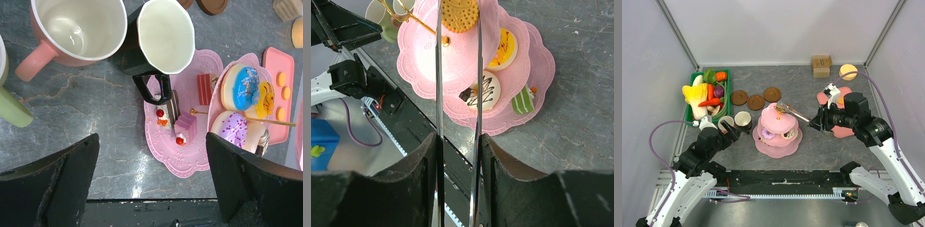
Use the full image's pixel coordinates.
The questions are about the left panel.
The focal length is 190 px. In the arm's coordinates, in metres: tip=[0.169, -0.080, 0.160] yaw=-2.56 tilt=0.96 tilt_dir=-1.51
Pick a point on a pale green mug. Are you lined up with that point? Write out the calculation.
Pale green mug: pixel (12, 111)
Spot straight below the gripper: (92, 121)
Error right in the picture ≈ -0.092 m
Error up in the picture ≈ 0.022 m
Picture right, in the arm's axes = (cos(yaw), sin(yaw)) = (cos(-2.56), sin(-2.56)) = (-0.836, -0.549)
Picture up, in the arm's axes = (-sin(yaw), cos(yaw)) = (0.549, -0.836)
Move = error right · picture right + error up · picture up = -0.092 · (-0.836, -0.549) + 0.022 · (0.549, -0.836) = (0.089, 0.032) m
Target = tip + move = (0.169, -0.080) + (0.089, 0.032) = (0.258, -0.048) m
Length of the move = √(0.089² + 0.032²) = 0.095 m
Lined up (within 0.02 m)? 0.095 ≥ 0.02, so no
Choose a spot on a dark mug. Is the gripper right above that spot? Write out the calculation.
Dark mug: pixel (163, 35)
Spot straight below the gripper: (92, 121)
Error right in the picture ≈ 0.077 m
Error up in the picture ≈ 0.119 m
Picture right, in the arm's axes = (cos(yaw), sin(yaw)) = (cos(-2.56), sin(-2.56)) = (-0.836, -0.549)
Picture up, in the arm's axes = (-sin(yaw), cos(yaw)) = (0.549, -0.836)
Move = error right · picture right + error up · picture up = 0.077 · (-0.836, -0.549) + 0.119 · (0.549, -0.836) = (0.001, -0.142) m
Target = tip + move = (0.169, -0.080) + (0.001, -0.142) = (0.170, -0.222) m
Length of the move = √(0.001² + (-0.142)²) = 0.142 m
Lined up (within 0.02 m)? 0.142 ≥ 0.02, so no
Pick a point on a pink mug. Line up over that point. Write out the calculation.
Pink mug: pixel (71, 28)
Spot straight below the gripper: (92, 121)
Error right in the picture ≈ -0.027 m
Error up in the picture ≈ 0.126 m
Picture right, in the arm's axes = (cos(yaw), sin(yaw)) = (cos(-2.56), sin(-2.56)) = (-0.836, -0.549)
Picture up, in the arm's axes = (-sin(yaw), cos(yaw)) = (0.549, -0.836)
Move = error right · picture right + error up · picture up = -0.027 · (-0.836, -0.549) + 0.126 · (0.549, -0.836) = (0.092, -0.091) m
Target = tip + move = (0.169, -0.080) + (0.092, -0.091) = (0.261, -0.171) m
Length of the move = √(0.092² + (-0.091)²) = 0.129 m
Lined up to begin with (within 0.02 m)? 0.129 ≥ 0.02, so no
